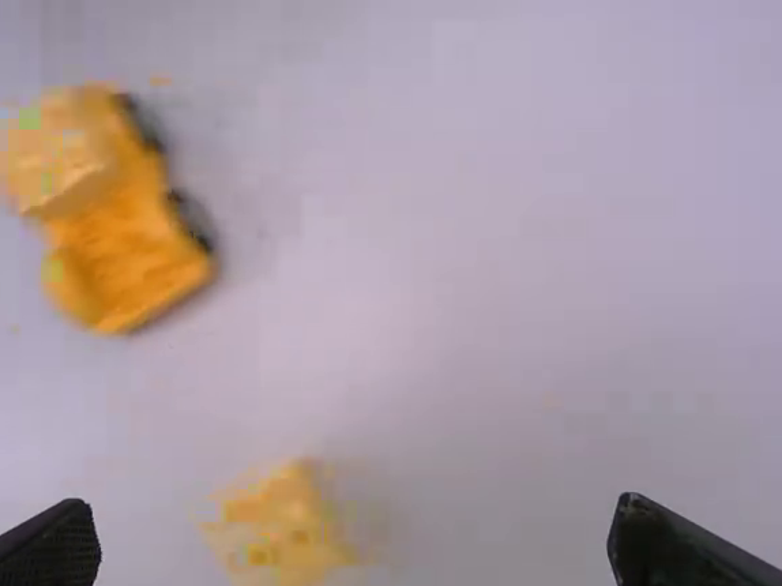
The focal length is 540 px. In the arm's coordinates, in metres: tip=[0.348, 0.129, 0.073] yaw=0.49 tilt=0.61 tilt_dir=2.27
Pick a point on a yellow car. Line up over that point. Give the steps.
Yellow car: pixel (81, 161)
Spot straight below the gripper: (394, 463)
Error right in the picture ~ -0.109 m
Error up in the picture ~ 0.110 m
Picture right, in the arm's axes = (cos(yaw), sin(yaw)) = (cos(0.49), sin(0.49)) = (0.882, 0.471)
Picture up, in the arm's axes = (-sin(yaw), cos(yaw)) = (-0.471, 0.882)
Move = error right * picture right + error up * picture up = -0.109 * (0.882, 0.471) + 0.110 * (-0.471, 0.882) = (-0.148, 0.046) m
New position = tip + move = (0.348, 0.129) + (-0.148, 0.046) = (0.200, 0.175) m
Length of the move = sqrt((-0.148)**2 + 0.046**2) = 0.155 m
Lined up already (within 0.02 m)? 0.155 >= 0.02, so no
